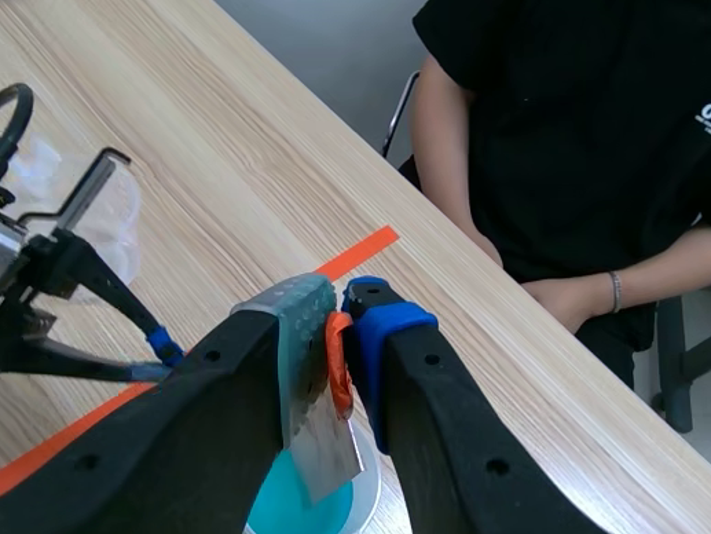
Pick the farther one: point (450,293) or point (495,438).
Between point (450,293) and point (495,438), the one lying at greater depth is point (450,293).
How far back from the lens is point (125,203) (inches)?
The estimated depth of point (125,203) from the camera is 17.3 inches.
What is the Euclidean distance between point (450,293) and point (125,203) (inches)?
The vector from point (450,293) to point (125,203) has a length of 11.8 inches.
Compare point (238,487) with point (454,47): which one is closer to the camera?
The nearer to the camera, of point (238,487) and point (454,47), is point (238,487).
Depth estimate for point (523,373), please. In inches, please.
Measured from the camera, point (523,373) is 19.5 inches away.
Is point (85,8) less than 60 inches away from where the picture was taken?
yes
